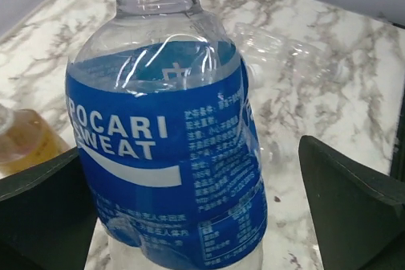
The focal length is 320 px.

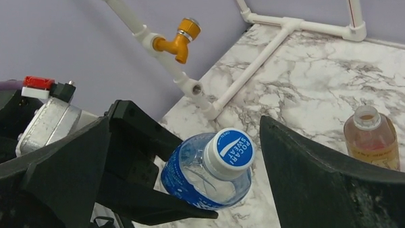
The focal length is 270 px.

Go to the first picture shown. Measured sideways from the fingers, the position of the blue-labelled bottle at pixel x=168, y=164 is 0.7 cm to the left.
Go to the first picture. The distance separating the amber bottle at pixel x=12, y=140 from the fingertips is 25.5 cm.
